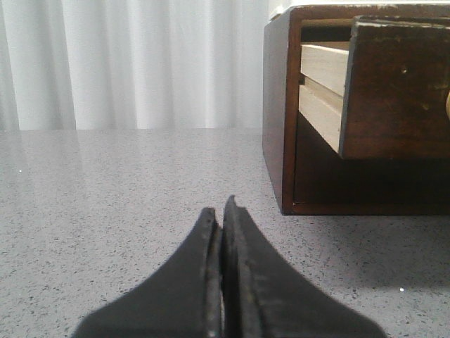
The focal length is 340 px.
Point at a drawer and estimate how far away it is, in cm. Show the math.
Pixel: (374, 89)
Opposite edges: (374, 16), (374, 158)
Size in pixels = 158 - 16 = 142 px
Actual size ≈ 7.8 cm
Distance = focal length * actual size / size in pixels = 340 * 7.8 / 142 = 18.7 cm
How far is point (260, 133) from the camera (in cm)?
74.6
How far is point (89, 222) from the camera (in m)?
0.370
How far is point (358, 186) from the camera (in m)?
0.360
